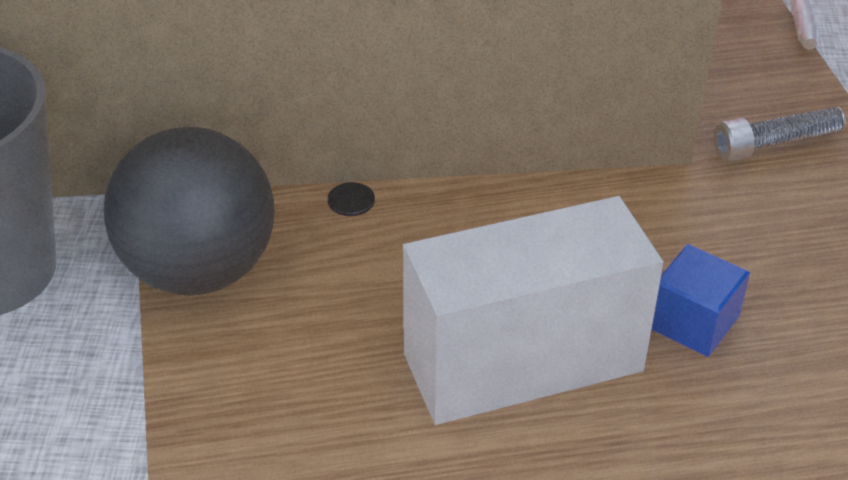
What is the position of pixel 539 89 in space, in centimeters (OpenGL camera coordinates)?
(4.9, 6.4, -56.2)

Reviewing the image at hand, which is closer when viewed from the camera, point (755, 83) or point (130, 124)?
point (130, 124)

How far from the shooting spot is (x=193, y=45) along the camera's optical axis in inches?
20.94

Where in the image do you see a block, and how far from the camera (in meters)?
(699,299), 0.498 meters

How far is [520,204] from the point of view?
0.578 meters

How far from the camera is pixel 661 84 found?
1.858ft

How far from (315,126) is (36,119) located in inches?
4.97

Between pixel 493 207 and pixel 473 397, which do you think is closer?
pixel 473 397

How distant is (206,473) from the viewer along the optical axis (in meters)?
0.471

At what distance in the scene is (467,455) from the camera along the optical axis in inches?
18.80

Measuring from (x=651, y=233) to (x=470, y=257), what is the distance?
126 millimetres

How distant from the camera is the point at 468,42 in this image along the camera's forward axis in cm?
54.3

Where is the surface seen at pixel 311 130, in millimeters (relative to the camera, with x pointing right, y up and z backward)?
(-48, 47, -567)

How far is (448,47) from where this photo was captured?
0.543m

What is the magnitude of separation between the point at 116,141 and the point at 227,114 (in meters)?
0.049

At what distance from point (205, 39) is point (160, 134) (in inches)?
1.84

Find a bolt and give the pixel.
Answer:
(773,132)

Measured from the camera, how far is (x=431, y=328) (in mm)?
459
